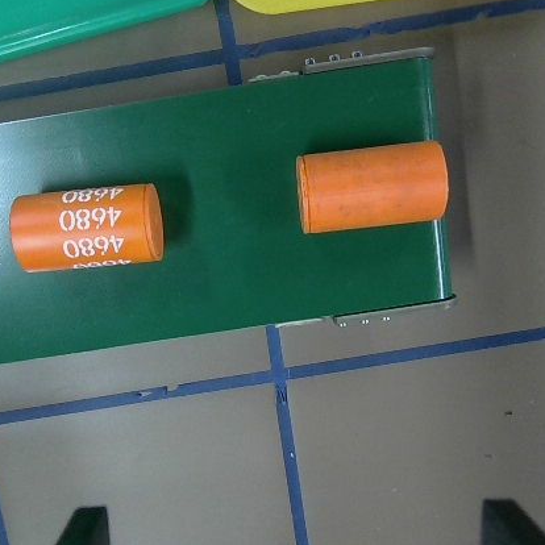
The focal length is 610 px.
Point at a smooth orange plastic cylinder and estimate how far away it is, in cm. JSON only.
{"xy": [389, 184], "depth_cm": 34.7}
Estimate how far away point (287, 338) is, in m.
0.470
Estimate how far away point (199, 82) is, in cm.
43.1
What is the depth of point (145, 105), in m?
0.368
